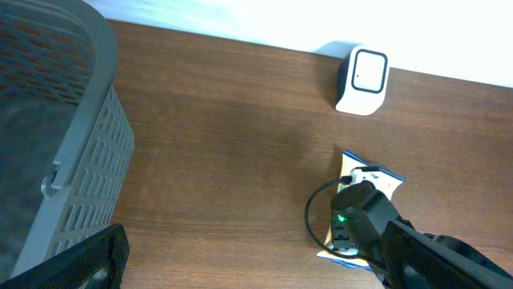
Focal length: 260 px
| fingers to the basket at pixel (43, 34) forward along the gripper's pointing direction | 0.244 metres |
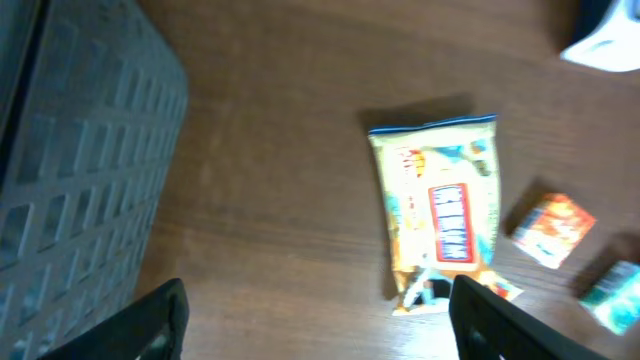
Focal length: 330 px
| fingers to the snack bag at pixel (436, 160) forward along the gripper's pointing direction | 0.251 metres |
